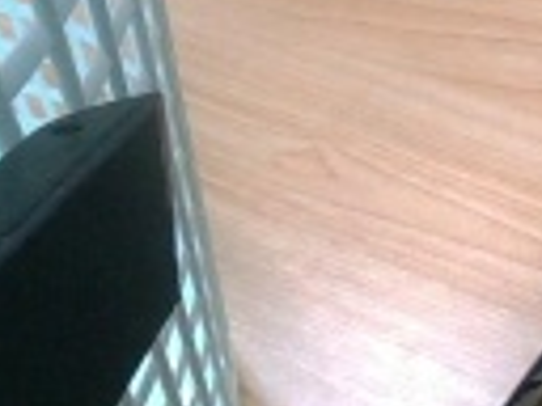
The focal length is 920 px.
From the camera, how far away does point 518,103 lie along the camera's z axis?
0.879 feet

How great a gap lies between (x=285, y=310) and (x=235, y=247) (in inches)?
1.03

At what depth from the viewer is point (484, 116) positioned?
0.27 m

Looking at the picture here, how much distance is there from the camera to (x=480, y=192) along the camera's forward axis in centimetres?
25.0

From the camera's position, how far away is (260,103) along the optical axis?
0.29 m

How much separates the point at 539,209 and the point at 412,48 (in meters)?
0.08

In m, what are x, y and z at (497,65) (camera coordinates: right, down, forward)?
(0.071, -0.043, 0.280)

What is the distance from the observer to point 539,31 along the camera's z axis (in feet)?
0.94

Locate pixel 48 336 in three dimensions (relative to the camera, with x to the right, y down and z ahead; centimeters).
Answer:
(-1.7, 1.0, 7.7)

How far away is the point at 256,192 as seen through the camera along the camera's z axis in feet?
0.88

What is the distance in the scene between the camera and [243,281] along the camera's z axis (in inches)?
9.81

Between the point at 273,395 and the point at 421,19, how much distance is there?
0.459 feet

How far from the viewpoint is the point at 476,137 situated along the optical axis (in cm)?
26.3

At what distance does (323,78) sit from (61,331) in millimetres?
223

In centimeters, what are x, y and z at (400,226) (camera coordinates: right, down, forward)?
(3.5, 0.6, 24.9)

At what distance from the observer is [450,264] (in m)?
0.24
